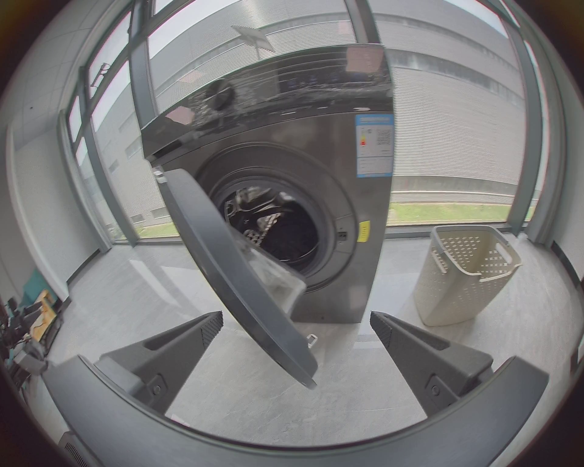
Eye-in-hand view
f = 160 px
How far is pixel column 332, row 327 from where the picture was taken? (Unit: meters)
~0.591 m.
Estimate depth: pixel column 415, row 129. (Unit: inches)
~24.2 in.
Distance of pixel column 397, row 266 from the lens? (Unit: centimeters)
~78.0 cm.
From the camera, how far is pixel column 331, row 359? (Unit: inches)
~19.0 in.
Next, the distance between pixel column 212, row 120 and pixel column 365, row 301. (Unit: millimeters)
~631 mm.
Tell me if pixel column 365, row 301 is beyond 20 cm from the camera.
Yes.
